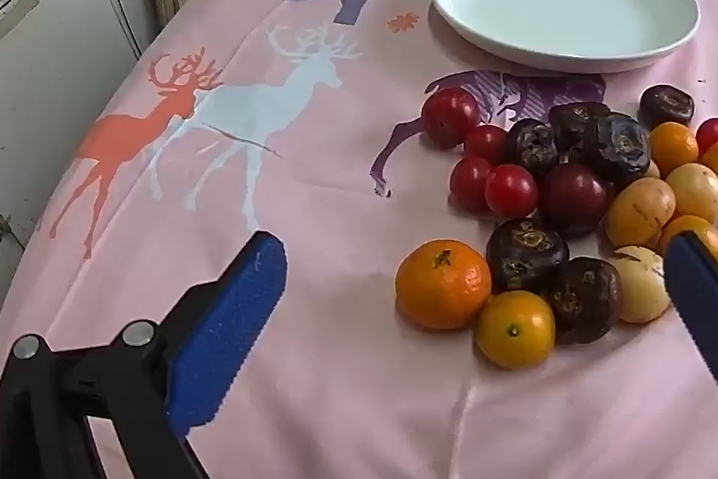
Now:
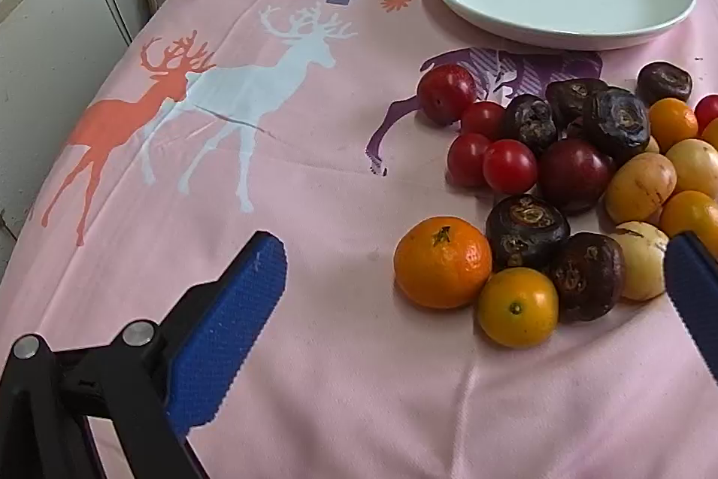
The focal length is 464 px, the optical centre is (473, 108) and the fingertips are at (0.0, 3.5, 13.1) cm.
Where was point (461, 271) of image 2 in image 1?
[460, 293]
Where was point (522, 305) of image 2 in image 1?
[519, 328]
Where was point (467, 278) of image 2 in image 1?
[466, 300]
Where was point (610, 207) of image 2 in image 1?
[610, 231]
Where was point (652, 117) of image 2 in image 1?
[652, 141]
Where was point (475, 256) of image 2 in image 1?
[475, 279]
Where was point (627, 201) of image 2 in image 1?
[626, 226]
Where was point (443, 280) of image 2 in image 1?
[443, 301]
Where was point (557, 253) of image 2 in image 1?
[555, 277]
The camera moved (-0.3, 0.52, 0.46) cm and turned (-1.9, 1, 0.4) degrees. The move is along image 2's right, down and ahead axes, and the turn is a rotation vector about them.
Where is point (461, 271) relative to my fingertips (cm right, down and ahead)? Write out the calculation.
Same point in image 1: (460, 293)
Lens distortion: small
Without the rotation = (460, 293) rotated by (1.9, -1, -0.4) degrees = (453, 276)
Disparity in x = 453 − 461 = -8 px, too small to triangulate
Depth by eye ≈ 19.4 cm
Right of the camera ≈ -0.6 cm
Down from the camera ≈ 7.1 cm
From the fingertips = (right, down, depth) − fingertips = (-0.6, 7.1, 19.4) − (0.0, 3.5, 13.1) = (-0.6, 3.6, 6.3) cm
Between the fingers? no
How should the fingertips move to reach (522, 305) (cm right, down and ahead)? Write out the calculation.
Same point in image 1: (519, 328)
Lens distortion: too large to triangulate
Depth by eye ≈ 17.9 cm
Right of the camera ≈ 2.0 cm
Down from the camera ≈ 8.2 cm
From the fingertips = (right, down, depth) − fingertips = (2.0, 8.2, 17.9) − (0.0, 3.5, 13.1) = (2.0, 4.7, 4.8) cm
Between the fingers? no
